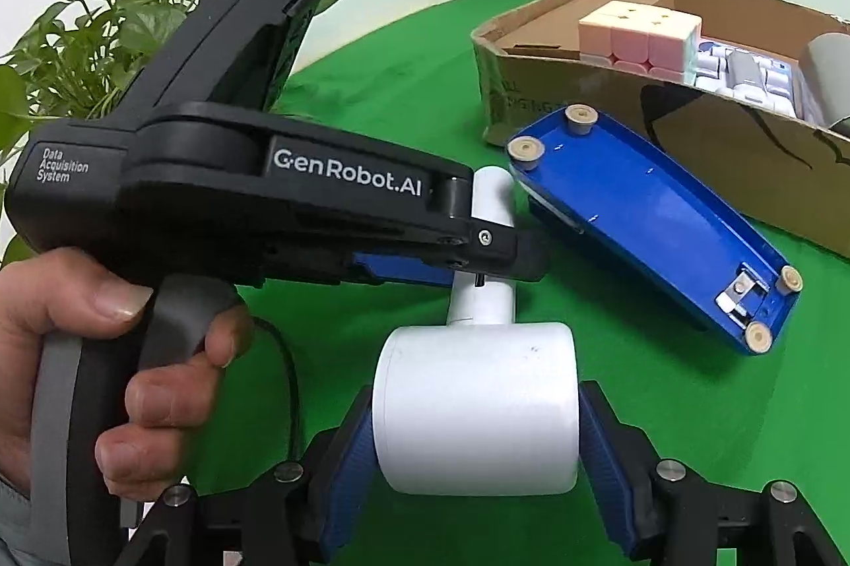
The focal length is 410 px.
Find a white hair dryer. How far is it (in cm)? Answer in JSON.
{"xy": [474, 409], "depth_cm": 10.4}
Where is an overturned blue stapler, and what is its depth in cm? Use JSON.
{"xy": [649, 223], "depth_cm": 15.1}
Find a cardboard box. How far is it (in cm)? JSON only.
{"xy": [774, 144], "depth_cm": 14.4}
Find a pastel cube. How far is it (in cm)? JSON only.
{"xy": [640, 32], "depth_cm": 15.3}
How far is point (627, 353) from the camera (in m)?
0.157
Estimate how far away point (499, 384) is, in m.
0.106
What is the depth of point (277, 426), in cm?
17.1
